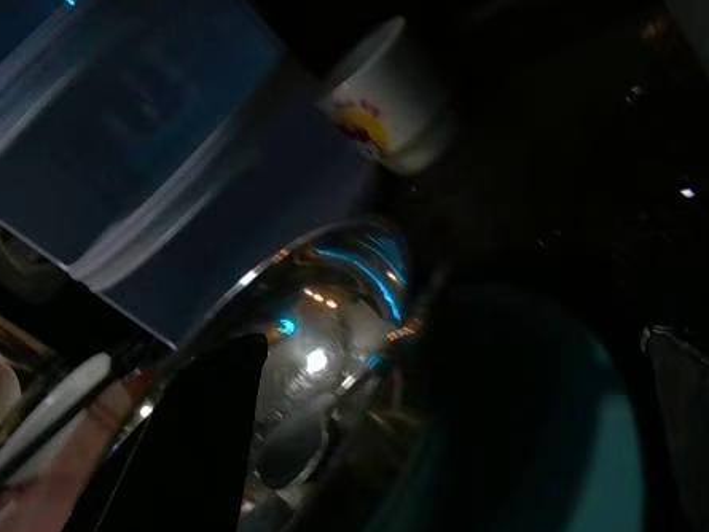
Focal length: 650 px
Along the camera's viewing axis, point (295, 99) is 47 centimetres out.
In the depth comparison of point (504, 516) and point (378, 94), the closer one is point (504, 516).
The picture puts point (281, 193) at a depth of 47 centimetres.
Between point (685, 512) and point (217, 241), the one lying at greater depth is point (217, 241).
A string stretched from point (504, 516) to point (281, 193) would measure 34 centimetres.
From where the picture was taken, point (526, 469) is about 17 centimetres away.
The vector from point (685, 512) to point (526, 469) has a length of 8 centimetres.
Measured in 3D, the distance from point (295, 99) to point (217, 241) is 12 centimetres.
